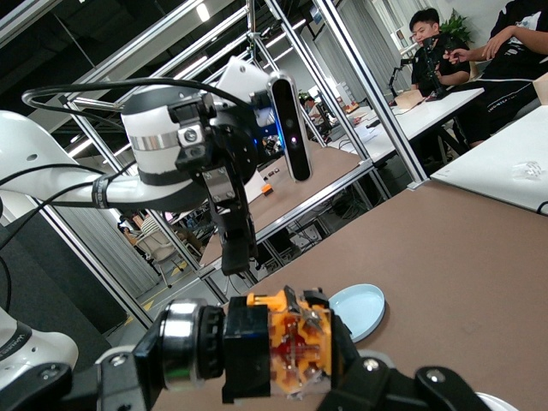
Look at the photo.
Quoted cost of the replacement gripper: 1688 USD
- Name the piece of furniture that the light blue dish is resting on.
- A brown table
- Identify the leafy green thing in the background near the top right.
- A plant
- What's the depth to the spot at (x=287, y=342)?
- I'd say 12.5 centimeters.
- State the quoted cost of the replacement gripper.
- 1688 USD
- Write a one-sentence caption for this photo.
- A white robot arm reaches over a brown work surface in a lab while people sit at a table in the background.
